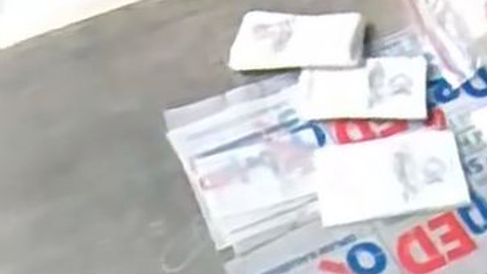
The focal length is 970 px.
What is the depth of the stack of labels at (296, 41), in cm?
72.5
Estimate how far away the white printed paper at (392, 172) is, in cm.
64.2
